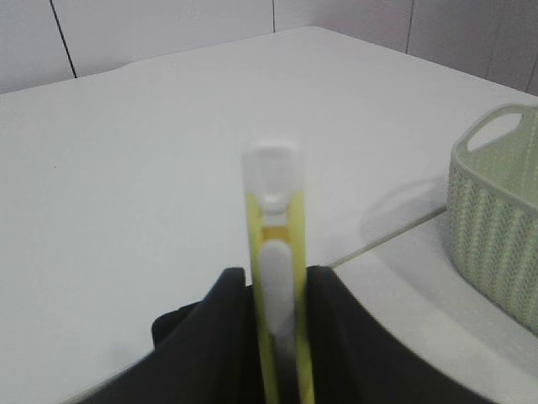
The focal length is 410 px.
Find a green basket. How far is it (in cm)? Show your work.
Location: (479, 247)
Endpoints: (493, 111), (493, 300)
Size in pixels = 300 − 111 = 189 px
Physical size ≈ 12.8 cm
Distance from the camera = focal length × physical size / size in pixels = 410 × 12.8 / 189 = 27.8 cm
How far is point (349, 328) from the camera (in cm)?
8.4
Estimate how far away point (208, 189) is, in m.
0.405
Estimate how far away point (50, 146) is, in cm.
49.4
